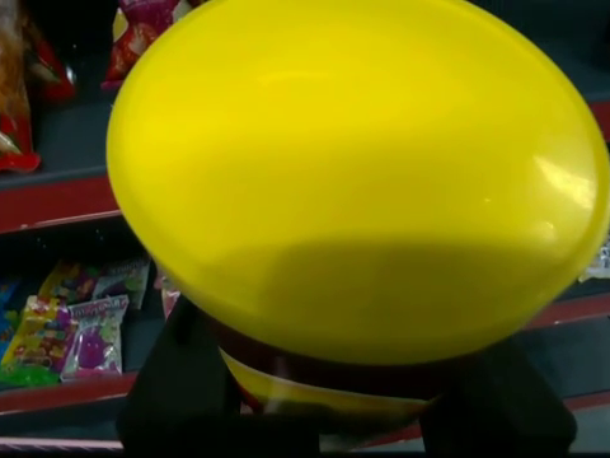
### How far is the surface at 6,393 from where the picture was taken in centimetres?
66.2

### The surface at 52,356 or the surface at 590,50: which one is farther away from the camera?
surface at 52,356

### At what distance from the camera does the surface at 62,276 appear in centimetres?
79.7

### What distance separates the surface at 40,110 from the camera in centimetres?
47.8

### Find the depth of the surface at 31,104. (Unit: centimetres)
48.8

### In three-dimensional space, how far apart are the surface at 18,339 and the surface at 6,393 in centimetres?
9.1

